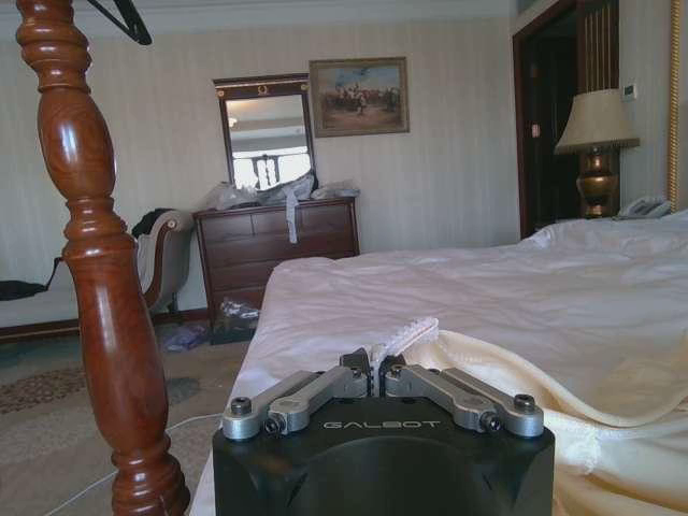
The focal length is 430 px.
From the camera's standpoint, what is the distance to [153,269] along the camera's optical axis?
9.082 feet

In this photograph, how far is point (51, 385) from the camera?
7.778 ft

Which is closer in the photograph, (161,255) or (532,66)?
(161,255)

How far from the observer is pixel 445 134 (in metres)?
3.69

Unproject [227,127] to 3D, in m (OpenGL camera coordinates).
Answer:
(-0.955, 1.095, -3.385)

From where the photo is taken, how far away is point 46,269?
3.39 meters

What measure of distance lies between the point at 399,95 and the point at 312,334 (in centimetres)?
328.7

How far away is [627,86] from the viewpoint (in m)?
2.50

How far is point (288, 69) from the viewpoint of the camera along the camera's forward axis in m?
3.45

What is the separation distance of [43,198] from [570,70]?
4373mm

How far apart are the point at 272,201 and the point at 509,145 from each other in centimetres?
218.2

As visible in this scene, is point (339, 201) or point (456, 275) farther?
point (339, 201)

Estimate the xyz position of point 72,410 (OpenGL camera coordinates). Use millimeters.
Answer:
(-1318, -704, -2020)

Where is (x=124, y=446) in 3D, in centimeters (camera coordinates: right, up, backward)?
(-30.5, -25.1, -57.6)

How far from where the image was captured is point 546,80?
358.1 centimetres

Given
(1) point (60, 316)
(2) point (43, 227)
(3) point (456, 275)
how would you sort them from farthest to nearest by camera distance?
1. (2) point (43, 227)
2. (1) point (60, 316)
3. (3) point (456, 275)

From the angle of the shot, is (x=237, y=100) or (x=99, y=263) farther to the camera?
(x=237, y=100)

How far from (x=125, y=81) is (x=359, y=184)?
6.647 ft

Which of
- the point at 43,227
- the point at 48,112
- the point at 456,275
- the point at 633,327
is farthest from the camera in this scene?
the point at 43,227

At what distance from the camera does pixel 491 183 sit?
3.80 m

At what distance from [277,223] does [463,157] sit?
178.0 cm

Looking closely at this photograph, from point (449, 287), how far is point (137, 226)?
2.88m

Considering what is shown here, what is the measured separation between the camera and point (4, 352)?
3.12 m
